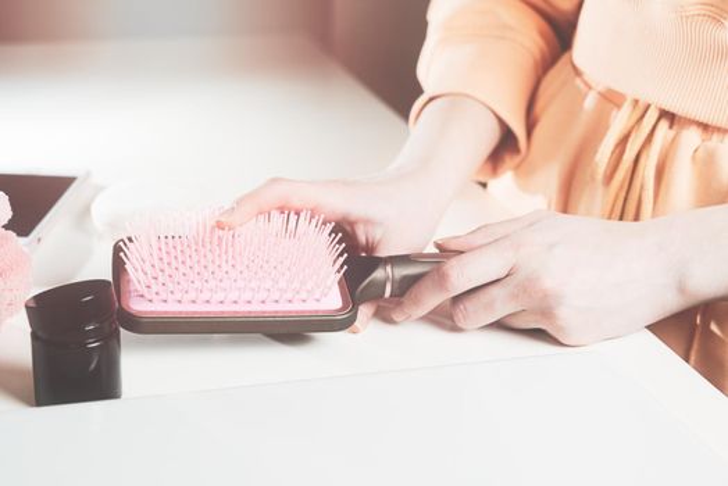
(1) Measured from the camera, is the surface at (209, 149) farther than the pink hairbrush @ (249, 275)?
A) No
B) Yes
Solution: B
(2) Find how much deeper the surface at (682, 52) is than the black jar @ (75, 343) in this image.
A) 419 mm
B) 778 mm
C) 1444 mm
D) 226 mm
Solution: D
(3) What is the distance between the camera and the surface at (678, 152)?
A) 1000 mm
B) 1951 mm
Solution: A
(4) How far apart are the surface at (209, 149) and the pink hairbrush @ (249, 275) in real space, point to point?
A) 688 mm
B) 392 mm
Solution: B
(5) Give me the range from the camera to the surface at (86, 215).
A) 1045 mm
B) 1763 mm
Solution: A
